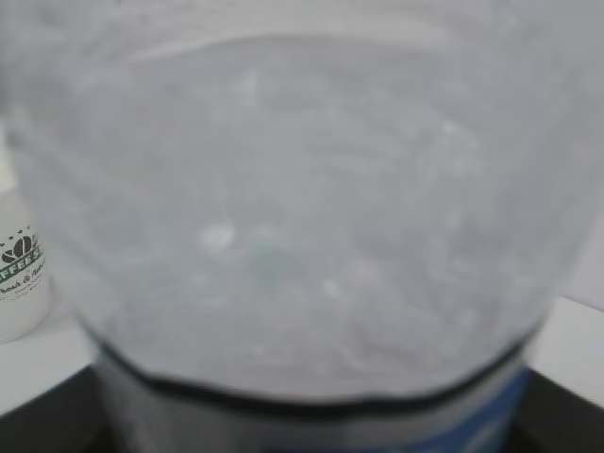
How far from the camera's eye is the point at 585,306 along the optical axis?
1.296 ft

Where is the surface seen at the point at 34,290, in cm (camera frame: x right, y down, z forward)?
(-17.9, 5.4, 30.9)

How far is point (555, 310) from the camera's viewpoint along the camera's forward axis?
1.272 feet

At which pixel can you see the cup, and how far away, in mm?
[20,283], 295 mm

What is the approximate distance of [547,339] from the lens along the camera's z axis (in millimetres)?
359

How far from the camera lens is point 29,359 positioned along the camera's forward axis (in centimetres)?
30.4

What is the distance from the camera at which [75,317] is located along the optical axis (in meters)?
0.34

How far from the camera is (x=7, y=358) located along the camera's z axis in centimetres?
30.3

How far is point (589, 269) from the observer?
380 millimetres

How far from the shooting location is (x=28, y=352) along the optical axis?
1.012ft

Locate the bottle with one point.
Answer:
(303, 209)

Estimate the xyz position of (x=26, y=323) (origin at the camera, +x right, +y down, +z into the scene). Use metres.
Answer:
(-0.186, 0.076, 0.313)
